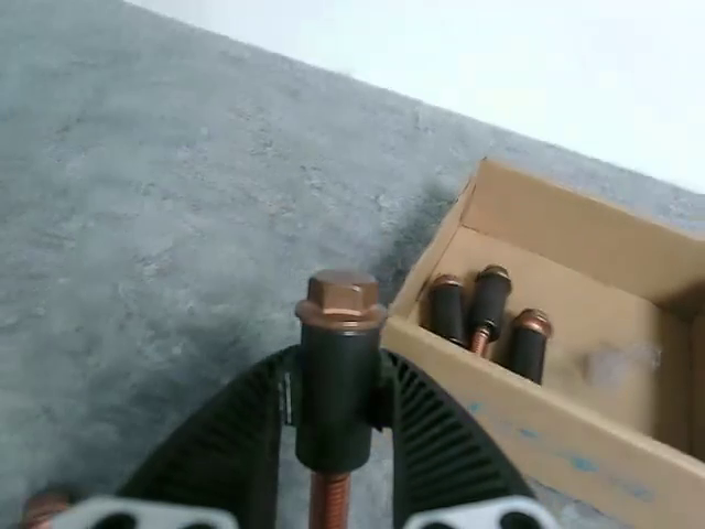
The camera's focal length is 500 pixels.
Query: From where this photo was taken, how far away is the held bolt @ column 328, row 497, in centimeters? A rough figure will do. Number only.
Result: 12
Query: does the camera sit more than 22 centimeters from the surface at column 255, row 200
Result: yes
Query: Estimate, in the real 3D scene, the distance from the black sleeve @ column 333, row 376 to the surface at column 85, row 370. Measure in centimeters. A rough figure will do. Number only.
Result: 15
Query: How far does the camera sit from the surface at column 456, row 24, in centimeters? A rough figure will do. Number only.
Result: 40
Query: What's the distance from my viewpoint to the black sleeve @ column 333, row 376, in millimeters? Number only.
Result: 113
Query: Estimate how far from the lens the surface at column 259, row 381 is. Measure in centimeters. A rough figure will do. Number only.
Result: 11
